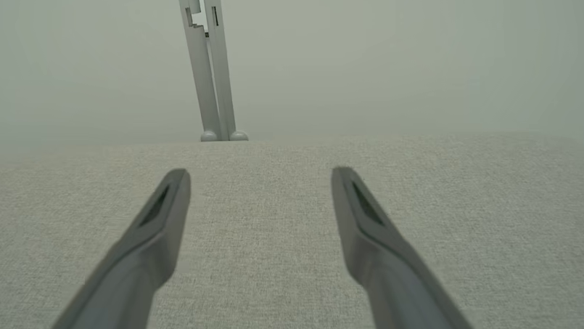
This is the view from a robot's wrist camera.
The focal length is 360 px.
### Along the viewing direction, how far away is the spot at (56, 19)?
25.9 inches

### At what distance from the camera does the spot at (62, 257) appear?
11.1 inches

### The spot at (3, 253) and the spot at (307, 115): how much farther off is the second one?
18.4 inches

### Work out how far the spot at (62, 257) is from the spot at (56, 19).
23.7 inches

### Camera-to-spot at (143, 62) range?
27.6 inches

### I want to know how far the spot at (161, 112) is from the spot at (3, 253).
20.3 inches

### How far off is the spot at (161, 112) from whoever took this picture?
30.0 inches

